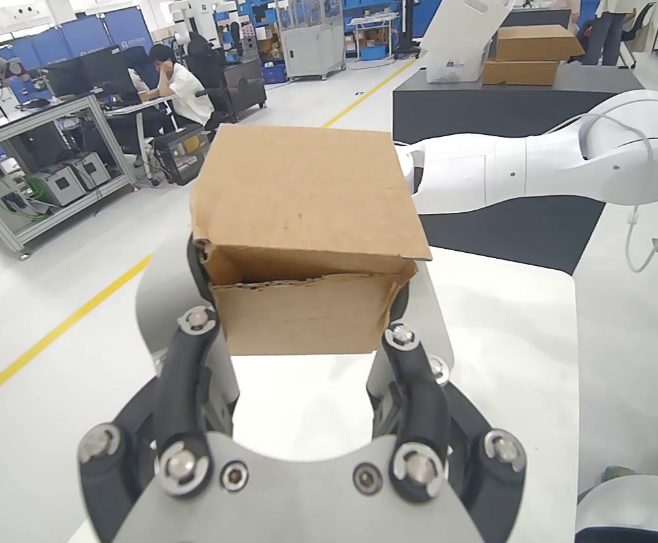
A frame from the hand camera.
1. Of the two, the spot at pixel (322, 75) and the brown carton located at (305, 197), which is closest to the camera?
brown carton located at (305, 197)
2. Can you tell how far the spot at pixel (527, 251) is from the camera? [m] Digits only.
1.3
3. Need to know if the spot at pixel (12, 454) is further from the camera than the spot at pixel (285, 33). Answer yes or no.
No
